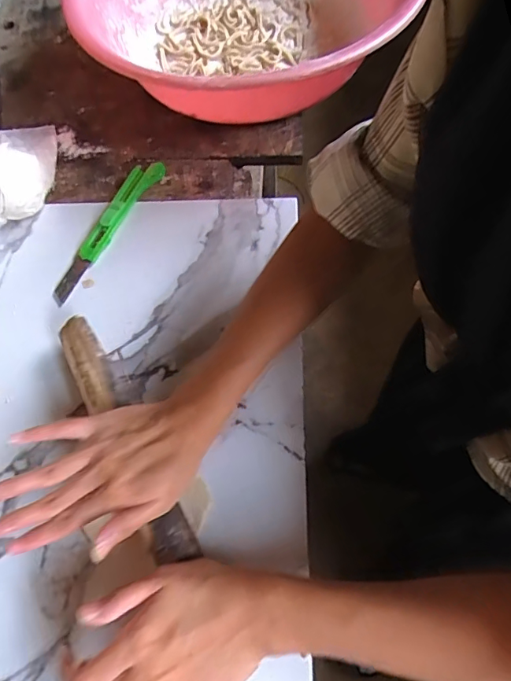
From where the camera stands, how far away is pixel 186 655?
1.016 ft

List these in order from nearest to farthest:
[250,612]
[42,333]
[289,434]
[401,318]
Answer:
[250,612] → [289,434] → [42,333] → [401,318]

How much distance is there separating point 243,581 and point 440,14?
350mm

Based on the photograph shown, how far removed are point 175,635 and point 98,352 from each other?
220 millimetres

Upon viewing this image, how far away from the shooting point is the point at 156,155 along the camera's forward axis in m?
0.560

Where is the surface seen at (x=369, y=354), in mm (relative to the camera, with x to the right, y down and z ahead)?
(325, 36, 1374)

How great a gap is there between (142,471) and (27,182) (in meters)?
0.338

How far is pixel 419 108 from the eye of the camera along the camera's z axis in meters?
0.250

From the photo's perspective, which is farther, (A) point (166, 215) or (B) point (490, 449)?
(A) point (166, 215)

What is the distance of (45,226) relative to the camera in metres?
0.514

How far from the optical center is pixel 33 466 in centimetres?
41.9

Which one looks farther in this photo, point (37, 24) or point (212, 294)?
point (37, 24)

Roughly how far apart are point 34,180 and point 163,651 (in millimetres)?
450

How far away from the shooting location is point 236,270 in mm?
479

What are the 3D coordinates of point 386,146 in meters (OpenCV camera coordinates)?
(0.086, -0.127, 0.302)

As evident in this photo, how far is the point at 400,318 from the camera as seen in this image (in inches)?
53.90

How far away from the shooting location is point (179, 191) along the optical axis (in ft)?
1.761

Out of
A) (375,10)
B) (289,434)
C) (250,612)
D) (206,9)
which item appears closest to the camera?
(250,612)

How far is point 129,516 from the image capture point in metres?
0.338

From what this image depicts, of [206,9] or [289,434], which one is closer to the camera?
[289,434]

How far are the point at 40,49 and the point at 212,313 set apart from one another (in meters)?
0.505

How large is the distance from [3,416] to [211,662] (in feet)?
0.887

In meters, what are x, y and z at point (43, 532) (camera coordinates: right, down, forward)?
(-0.151, 0.136, 0.343)
